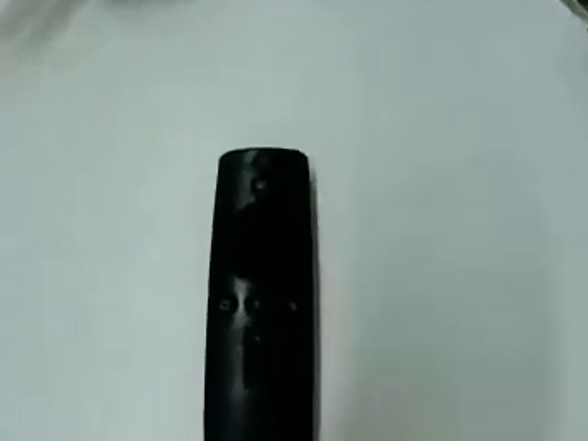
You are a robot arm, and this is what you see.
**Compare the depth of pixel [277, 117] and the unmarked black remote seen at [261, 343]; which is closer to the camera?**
The unmarked black remote seen at [261, 343].

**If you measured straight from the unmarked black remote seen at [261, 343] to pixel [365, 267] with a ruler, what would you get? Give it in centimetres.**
5.5 centimetres.

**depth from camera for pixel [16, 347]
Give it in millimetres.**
123 millimetres.

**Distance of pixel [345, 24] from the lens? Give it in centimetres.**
21.4 centimetres.

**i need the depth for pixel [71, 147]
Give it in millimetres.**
171 millimetres.

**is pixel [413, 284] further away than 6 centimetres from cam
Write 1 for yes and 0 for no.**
1

